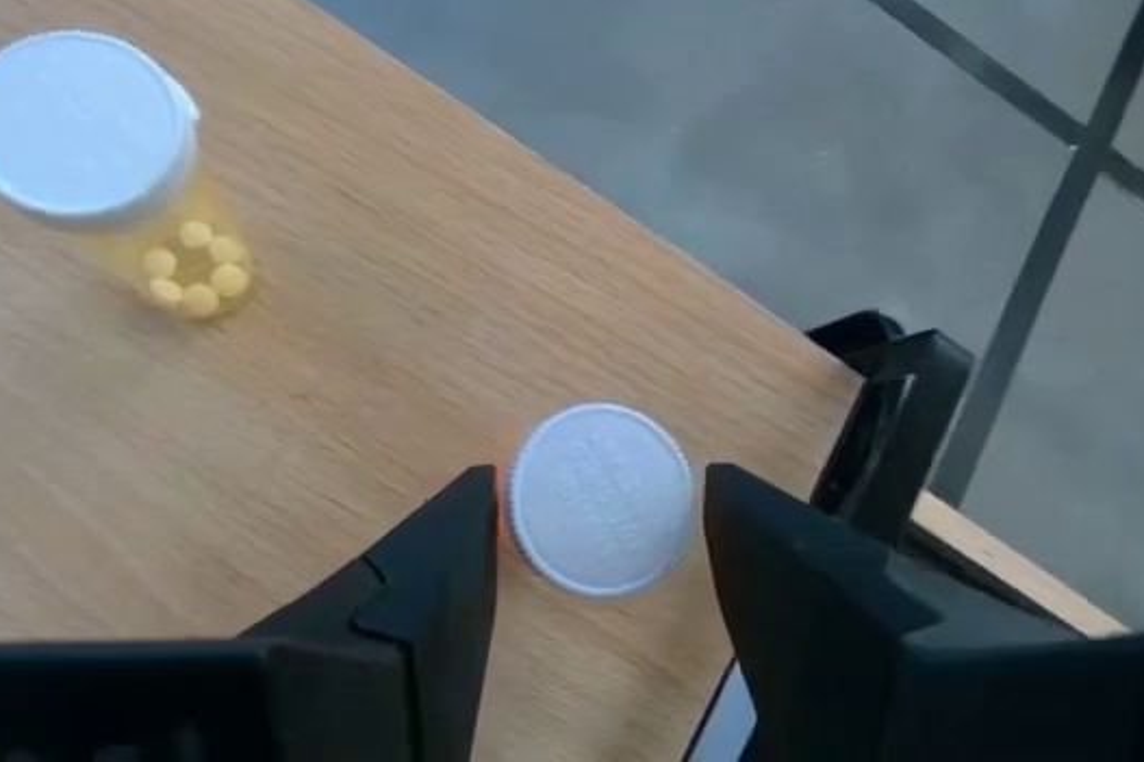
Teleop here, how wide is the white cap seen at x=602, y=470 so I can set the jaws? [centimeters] About 2.6 centimeters, judging by the image.
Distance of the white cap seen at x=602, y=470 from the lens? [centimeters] I'd say 9.7 centimeters.
